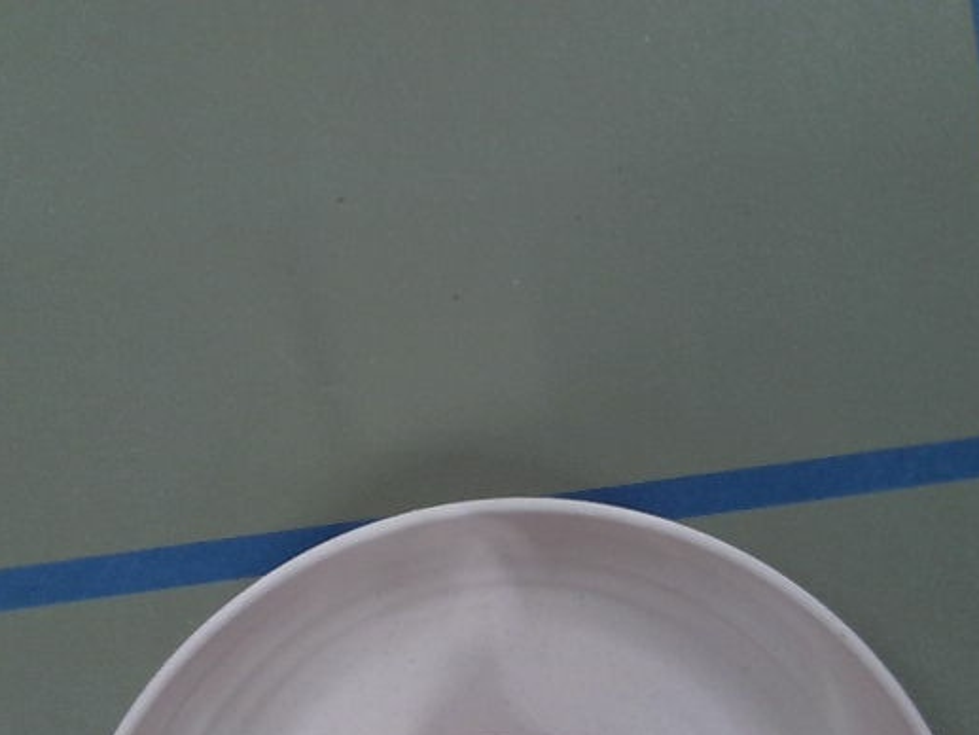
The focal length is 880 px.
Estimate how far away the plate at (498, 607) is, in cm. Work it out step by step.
Actual size: about 16.3 cm
Edge pixels: (135, 703), (911, 703)
Size in pixels = 911 - 135 = 776 px
Depth = focal length * actual size / size in pixels = 880 * 16.3 / 776 = 18.5 cm
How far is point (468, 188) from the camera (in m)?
0.21
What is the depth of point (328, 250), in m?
0.21
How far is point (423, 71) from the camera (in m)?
0.21
